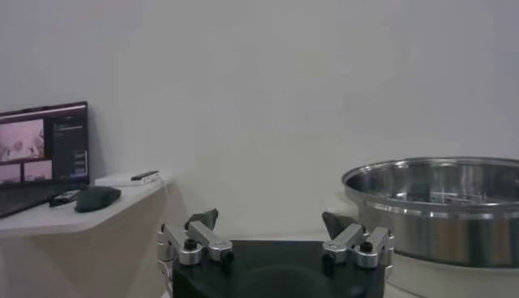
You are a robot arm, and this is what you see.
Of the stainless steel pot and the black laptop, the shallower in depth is the stainless steel pot.
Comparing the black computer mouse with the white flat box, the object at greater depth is the white flat box.
